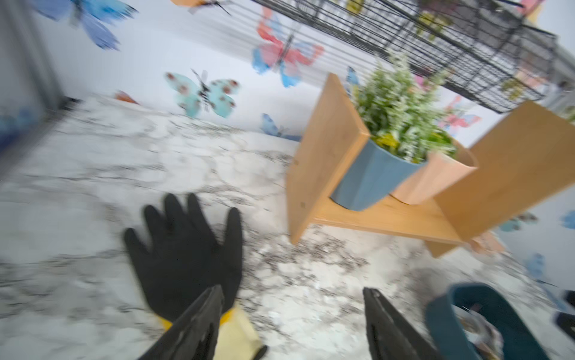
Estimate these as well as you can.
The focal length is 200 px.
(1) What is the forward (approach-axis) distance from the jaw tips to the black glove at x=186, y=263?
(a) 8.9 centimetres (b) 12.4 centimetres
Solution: b
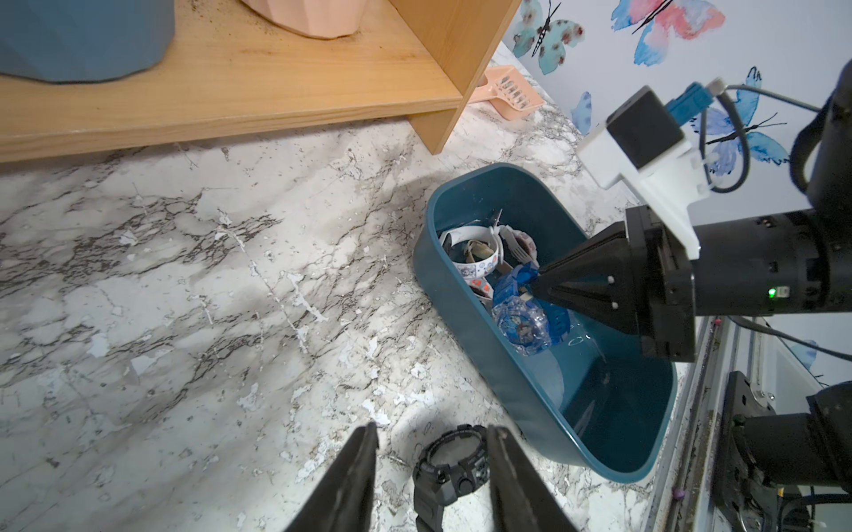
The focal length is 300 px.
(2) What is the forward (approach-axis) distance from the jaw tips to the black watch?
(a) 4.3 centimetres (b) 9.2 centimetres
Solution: a
